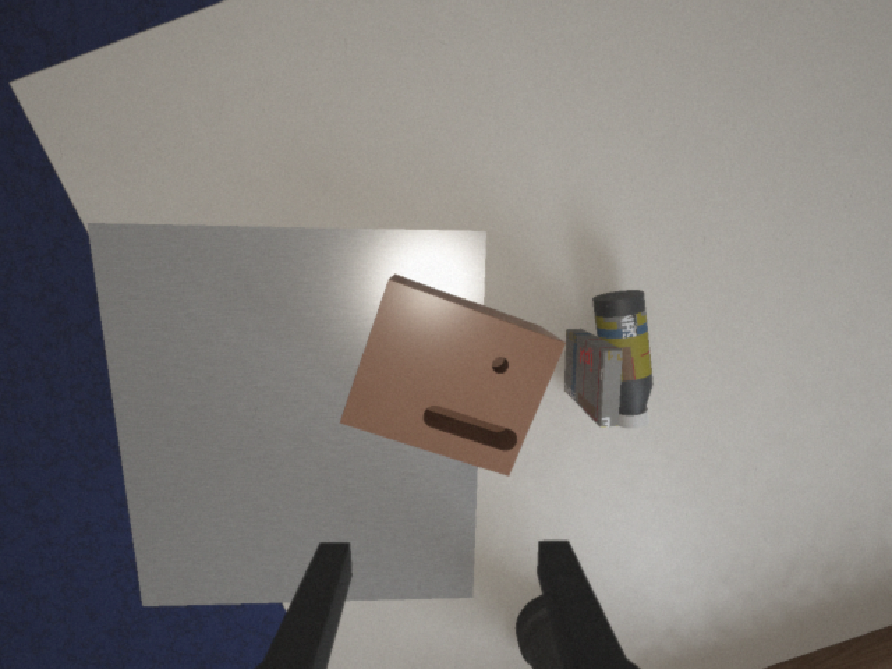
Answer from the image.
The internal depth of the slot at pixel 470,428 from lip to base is 0.037 meters.
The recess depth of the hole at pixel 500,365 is 0.020 meters.
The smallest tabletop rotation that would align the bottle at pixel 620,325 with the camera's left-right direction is 79 degrees.
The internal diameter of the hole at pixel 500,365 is 0.014 meters.
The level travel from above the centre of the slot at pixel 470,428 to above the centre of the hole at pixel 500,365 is 0.057 meters.
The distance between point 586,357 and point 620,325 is 0.043 meters.
